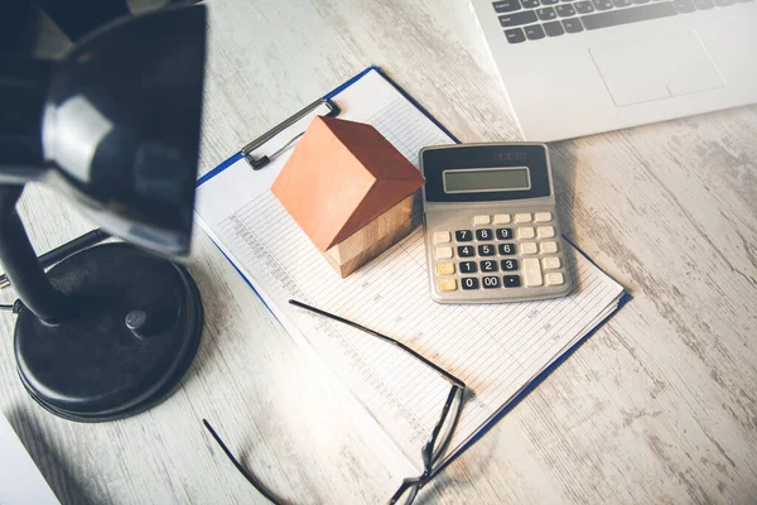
Looking at this picture, how long is the lined paper sheet @ (394,296)?
A: 0.90m B: 0.61m C: 0.41m D: 0.28m
D
Is the breadth of the calculator smaller than 0.3m?
A: No B: Yes
B
0.088m wide hole, the clipboard @ (334,111) pass or not
A: No B: Yes
A
Measure how far the lined paper sheet @ (394,296) and the metal clipboard clip @ (281,128) are from each other.
A: 0.08m B: 0.26m C: 0.18m D: 0.12m
C
What's the actual width across the lined paper sheet @ (394,296)?
A: 0.11m B: 0.07m C: 0.04m D: 0.20m
D
Is the wooden house model small enough across to fit a 0.18m opening?
A: No B: Yes
B
Distance between the calculator @ (492,224) and the wooden house model @ (348,191) please
A: 0.05m B: 0.13m C: 0.08m D: 0.03m
B
